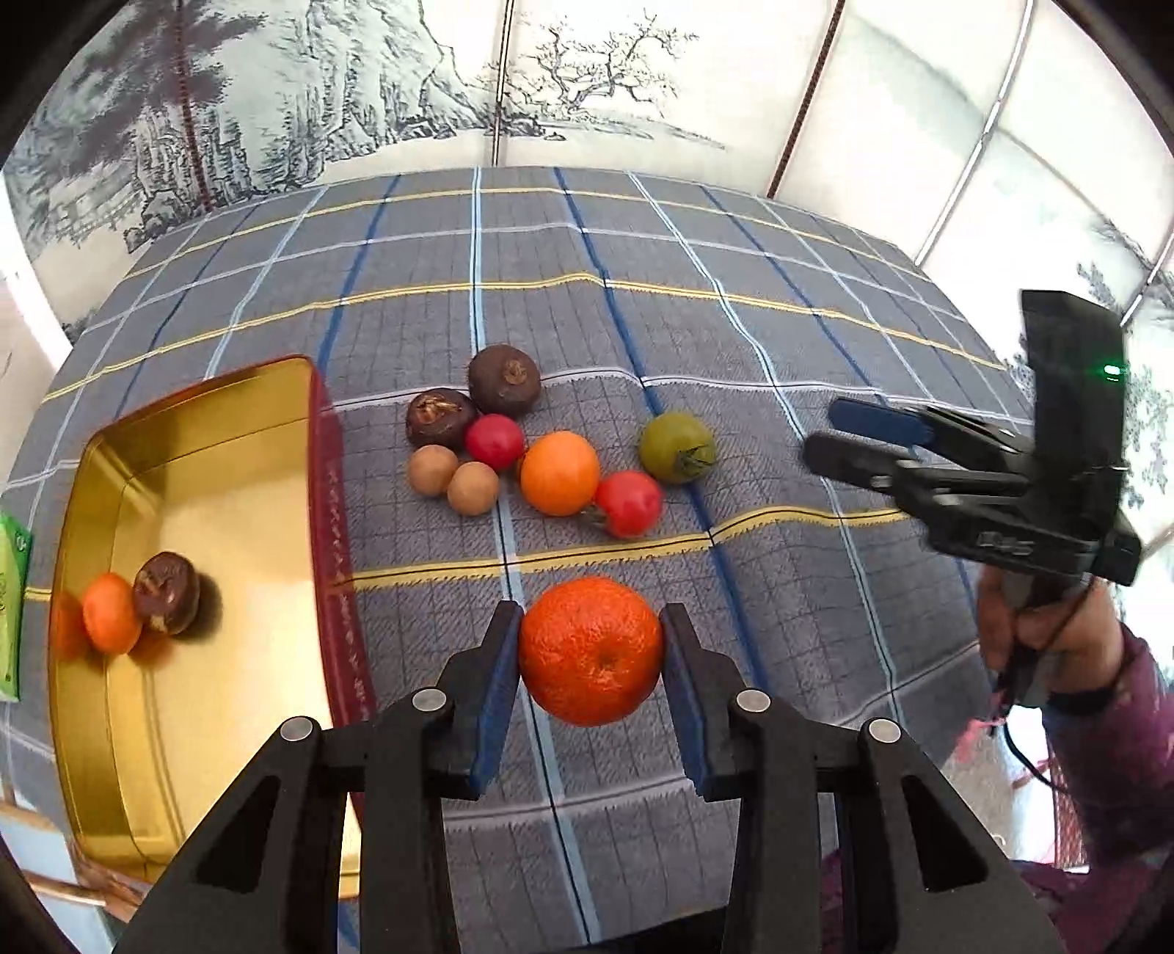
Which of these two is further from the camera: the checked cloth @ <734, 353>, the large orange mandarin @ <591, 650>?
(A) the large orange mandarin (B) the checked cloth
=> B
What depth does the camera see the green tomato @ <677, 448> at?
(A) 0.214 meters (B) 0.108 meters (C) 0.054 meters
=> A
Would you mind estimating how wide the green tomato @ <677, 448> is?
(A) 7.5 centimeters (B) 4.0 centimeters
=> B
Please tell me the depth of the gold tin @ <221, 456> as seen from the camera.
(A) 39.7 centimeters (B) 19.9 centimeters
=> B
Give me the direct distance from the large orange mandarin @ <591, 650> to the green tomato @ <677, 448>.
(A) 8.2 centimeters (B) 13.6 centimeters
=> B
